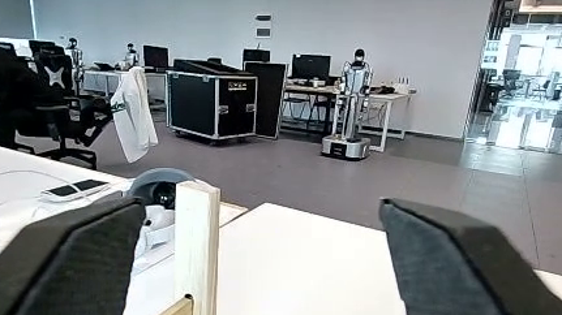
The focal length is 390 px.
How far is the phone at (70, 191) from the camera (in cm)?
89.4
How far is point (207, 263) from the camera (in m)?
0.325
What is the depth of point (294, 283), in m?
0.618
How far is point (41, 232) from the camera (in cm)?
6.8
